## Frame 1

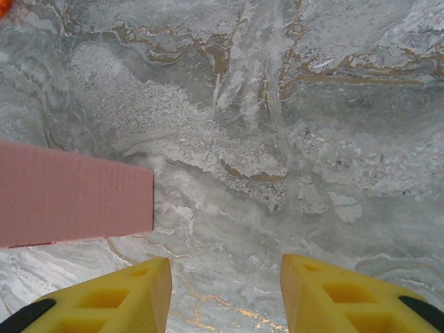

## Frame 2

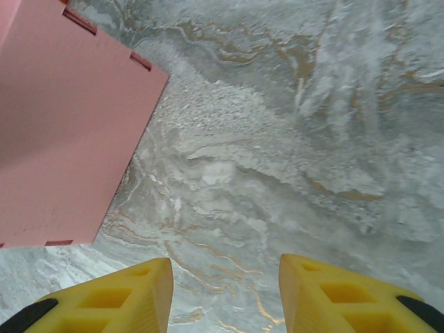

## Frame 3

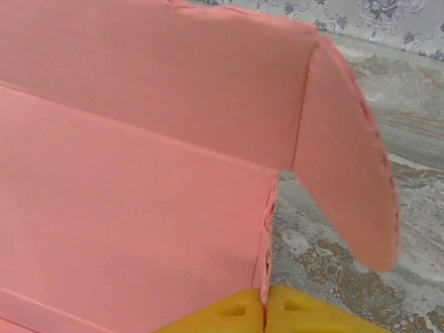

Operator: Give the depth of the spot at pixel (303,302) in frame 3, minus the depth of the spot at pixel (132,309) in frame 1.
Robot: 2.1 cm
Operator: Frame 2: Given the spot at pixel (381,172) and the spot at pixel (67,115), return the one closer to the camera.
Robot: The spot at pixel (381,172)
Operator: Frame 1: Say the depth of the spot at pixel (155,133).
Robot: 19.0 cm
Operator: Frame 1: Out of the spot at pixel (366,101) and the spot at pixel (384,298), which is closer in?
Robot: The spot at pixel (384,298)
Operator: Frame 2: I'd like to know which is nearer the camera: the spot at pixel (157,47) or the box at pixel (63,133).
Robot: The box at pixel (63,133)
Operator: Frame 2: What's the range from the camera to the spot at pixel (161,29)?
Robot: 23.0 cm
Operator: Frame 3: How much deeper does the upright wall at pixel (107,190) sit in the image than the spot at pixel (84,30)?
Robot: 3.2 cm
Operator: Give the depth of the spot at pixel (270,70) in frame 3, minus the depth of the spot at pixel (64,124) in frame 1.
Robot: -16.9 cm
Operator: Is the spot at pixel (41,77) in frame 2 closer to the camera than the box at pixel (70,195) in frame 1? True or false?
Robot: False
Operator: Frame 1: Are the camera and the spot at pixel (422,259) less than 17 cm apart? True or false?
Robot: True
